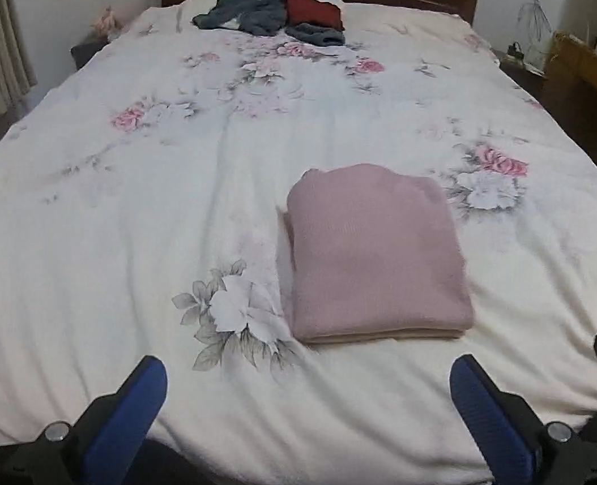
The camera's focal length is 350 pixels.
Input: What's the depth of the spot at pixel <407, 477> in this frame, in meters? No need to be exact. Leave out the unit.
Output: 0.30
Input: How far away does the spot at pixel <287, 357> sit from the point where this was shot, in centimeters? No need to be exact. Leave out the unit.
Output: 36
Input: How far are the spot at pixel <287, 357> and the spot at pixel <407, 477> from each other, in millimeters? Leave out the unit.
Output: 192
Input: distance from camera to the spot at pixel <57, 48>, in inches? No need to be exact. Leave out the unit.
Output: 50
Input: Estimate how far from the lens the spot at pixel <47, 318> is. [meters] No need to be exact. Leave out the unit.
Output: 0.35
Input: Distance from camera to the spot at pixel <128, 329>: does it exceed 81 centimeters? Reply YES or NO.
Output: NO.
